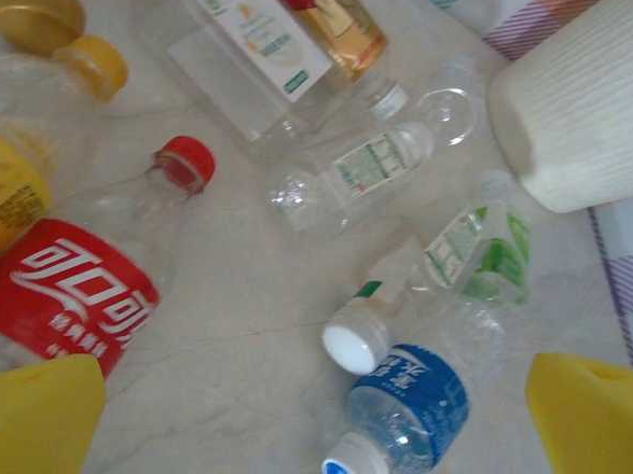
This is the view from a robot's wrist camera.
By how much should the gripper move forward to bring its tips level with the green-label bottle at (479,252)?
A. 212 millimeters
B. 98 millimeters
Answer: A. 212 millimeters
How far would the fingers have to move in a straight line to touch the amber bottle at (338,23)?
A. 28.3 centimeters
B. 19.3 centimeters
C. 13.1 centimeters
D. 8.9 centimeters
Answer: A. 28.3 centimeters
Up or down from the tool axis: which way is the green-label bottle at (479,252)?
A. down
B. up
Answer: A. down
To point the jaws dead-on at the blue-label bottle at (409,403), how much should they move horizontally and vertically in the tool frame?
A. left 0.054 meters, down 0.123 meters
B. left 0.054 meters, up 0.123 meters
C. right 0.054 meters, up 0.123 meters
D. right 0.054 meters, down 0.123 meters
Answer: D. right 0.054 meters, down 0.123 meters
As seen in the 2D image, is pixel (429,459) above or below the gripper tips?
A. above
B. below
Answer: B. below
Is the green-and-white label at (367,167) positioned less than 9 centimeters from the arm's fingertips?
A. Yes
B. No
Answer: B. No
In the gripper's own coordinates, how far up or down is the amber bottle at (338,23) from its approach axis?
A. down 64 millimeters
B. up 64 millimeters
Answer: B. up 64 millimeters
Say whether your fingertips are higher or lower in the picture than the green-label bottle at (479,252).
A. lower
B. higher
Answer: A. lower
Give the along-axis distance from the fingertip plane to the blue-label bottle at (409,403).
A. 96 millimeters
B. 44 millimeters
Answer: A. 96 millimeters
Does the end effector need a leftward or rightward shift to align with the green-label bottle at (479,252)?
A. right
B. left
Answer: A. right
